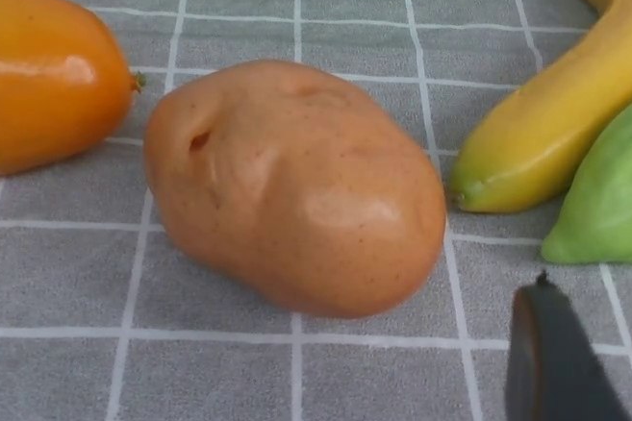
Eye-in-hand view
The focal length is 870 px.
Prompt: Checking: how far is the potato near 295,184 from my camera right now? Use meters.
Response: ~0.218 m

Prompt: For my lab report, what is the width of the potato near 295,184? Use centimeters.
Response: ~8.8 cm

